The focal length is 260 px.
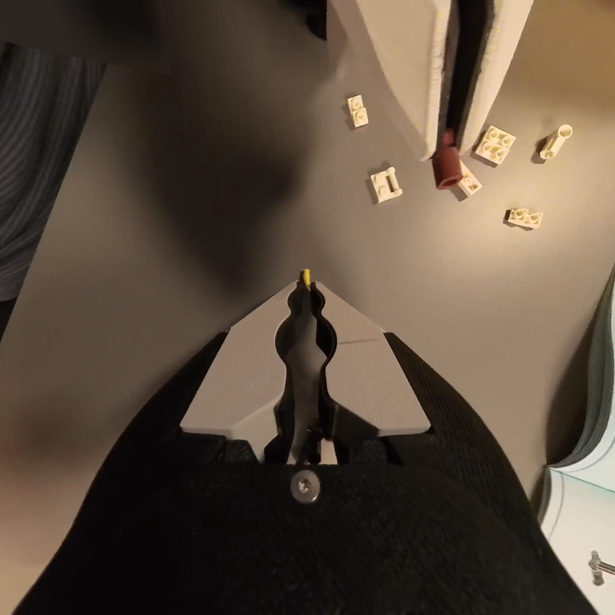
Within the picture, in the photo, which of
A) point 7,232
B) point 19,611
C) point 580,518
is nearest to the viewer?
point 19,611

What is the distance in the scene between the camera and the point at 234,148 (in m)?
0.158

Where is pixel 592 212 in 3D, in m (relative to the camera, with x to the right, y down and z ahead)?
(0.164, -0.054, 0.148)

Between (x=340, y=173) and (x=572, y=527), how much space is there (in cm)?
23.6

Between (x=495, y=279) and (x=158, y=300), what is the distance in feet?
0.662

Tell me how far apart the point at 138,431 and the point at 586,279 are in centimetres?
22.4

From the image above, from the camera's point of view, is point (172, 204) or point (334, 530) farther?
point (172, 204)

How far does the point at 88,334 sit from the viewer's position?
0.525 ft

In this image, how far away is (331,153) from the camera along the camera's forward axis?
15.6 cm

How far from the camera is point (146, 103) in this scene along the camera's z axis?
0.161m

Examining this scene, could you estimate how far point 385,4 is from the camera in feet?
0.177

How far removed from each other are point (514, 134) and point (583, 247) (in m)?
0.077

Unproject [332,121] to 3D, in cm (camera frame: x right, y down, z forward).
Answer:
(1.5, -11.2, 15.6)

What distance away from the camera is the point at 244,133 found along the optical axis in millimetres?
158

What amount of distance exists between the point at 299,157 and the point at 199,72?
0.083 metres

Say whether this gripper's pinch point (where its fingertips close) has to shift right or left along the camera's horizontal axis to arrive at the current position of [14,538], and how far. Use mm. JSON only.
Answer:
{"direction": "left", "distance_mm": 180}

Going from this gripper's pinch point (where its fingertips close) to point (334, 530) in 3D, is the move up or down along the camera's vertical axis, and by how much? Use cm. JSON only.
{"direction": "down", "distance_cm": 5.2}

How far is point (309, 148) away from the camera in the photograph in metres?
0.156

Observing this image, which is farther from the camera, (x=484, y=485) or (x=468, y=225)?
(x=468, y=225)

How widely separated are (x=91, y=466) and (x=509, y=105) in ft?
1.085

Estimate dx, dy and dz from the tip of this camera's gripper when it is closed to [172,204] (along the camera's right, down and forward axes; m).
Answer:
(-0.083, -0.050, 0.006)

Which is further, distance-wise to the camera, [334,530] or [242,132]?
[242,132]

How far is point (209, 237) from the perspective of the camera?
0.519 feet

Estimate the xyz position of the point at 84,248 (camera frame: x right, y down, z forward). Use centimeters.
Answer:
(-13.9, -3.7, 16.1)

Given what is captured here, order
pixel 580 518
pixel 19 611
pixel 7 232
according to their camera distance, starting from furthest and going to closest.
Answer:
pixel 7 232 → pixel 580 518 → pixel 19 611

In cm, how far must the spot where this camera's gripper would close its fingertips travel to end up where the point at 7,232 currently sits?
23.0

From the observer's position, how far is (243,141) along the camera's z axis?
15.8 centimetres
